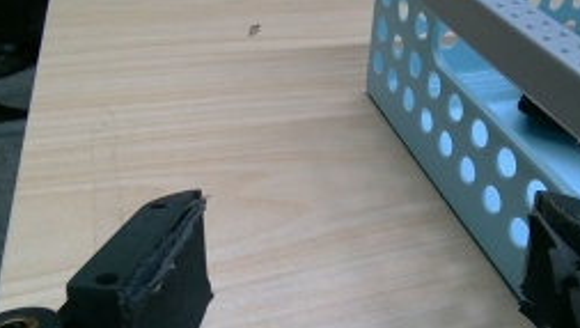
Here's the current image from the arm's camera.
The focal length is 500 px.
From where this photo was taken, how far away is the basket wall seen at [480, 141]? I'd say 16 cm.
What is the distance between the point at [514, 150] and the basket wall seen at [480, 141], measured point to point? Straight line: 2 cm.
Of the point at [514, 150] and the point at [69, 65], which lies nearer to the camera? It looks like the point at [514, 150] is nearer.
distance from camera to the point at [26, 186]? It's roughly 20 cm from the lens.
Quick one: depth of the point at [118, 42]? 28 cm from the camera.
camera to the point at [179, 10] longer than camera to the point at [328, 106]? Yep
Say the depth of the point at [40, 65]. Its depth is about 26 cm.
